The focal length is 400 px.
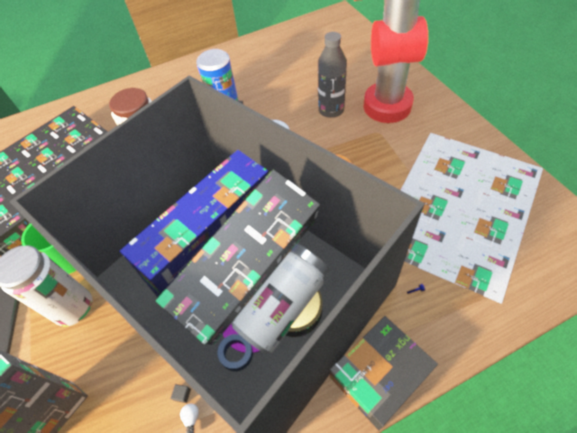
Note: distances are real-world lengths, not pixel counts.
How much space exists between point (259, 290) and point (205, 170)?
1.022 ft

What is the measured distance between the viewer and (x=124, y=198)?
2.085 feet

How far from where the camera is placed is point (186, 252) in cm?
50.8

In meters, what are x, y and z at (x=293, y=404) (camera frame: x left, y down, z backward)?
(-0.006, 0.213, -0.458)

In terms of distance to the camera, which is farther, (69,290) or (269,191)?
(69,290)

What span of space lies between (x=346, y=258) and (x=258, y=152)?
224 mm

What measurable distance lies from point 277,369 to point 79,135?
595 mm

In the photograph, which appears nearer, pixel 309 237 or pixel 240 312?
pixel 240 312

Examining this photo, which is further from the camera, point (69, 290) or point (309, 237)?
point (309, 237)

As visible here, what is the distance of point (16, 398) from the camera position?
0.46 metres

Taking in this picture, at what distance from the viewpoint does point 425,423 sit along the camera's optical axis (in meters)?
1.13

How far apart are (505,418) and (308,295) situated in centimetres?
94.8

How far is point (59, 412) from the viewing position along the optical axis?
1.751 feet

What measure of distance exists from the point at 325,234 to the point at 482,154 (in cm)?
35.9

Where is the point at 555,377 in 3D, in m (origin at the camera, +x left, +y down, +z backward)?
(-0.777, 0.468, -1.174)

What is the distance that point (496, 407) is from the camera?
1142 millimetres

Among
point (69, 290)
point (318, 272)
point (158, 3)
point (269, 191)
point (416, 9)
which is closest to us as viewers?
point (269, 191)

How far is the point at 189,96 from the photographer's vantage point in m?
0.63

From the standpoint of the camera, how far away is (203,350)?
23.45 inches

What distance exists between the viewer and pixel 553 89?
184.9 cm

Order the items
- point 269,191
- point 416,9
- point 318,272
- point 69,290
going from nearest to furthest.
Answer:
point 269,191 → point 318,272 → point 69,290 → point 416,9

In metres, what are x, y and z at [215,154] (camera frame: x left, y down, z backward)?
(0.136, -0.114, -0.745)

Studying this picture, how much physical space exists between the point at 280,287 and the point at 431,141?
18.55 inches
